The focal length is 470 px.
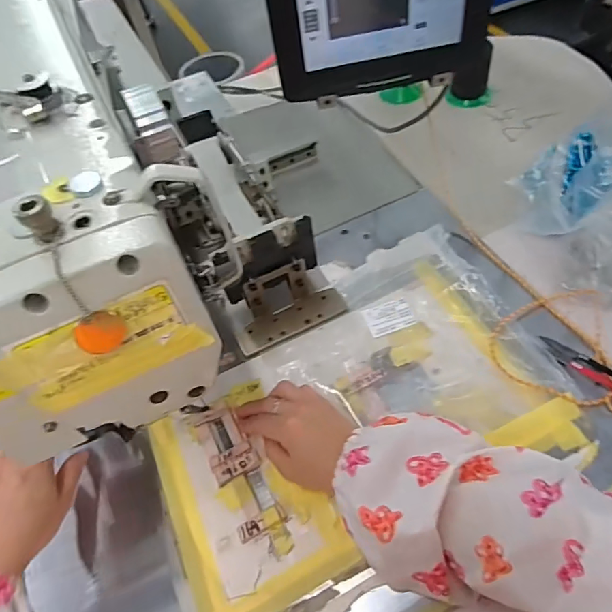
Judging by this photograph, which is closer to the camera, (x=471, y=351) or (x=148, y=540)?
(x=148, y=540)

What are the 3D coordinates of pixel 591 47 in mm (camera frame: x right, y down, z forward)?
(724, -651, 1187)

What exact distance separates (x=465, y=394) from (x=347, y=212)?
12.18 inches

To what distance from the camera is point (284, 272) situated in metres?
0.491

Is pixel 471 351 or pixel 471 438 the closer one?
pixel 471 438

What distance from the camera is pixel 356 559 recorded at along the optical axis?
1.207 ft

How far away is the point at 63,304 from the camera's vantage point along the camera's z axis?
24.8 cm

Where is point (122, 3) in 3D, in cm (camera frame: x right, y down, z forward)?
(-81.1, -133.5, 218.7)

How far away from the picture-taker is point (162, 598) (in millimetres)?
368

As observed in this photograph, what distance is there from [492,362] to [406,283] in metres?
0.130

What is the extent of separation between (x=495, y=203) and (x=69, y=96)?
0.473 metres

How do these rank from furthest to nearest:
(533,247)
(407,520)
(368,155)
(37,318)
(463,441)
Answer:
(368,155), (533,247), (463,441), (407,520), (37,318)

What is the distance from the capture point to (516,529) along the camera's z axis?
0.958ft

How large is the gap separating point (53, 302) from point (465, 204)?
0.504 m

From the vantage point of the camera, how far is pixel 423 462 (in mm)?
351

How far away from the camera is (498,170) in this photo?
61.2cm

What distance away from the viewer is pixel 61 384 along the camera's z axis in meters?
0.275

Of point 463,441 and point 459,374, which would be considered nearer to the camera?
point 463,441

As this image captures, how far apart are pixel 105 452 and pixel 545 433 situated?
16.22 inches

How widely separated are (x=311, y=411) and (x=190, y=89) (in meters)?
0.688

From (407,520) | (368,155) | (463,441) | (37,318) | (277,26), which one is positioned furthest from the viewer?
(368,155)

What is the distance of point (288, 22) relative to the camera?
1.425 ft

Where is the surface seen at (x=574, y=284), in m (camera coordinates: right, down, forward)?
(0.291, -0.023, 0.496)
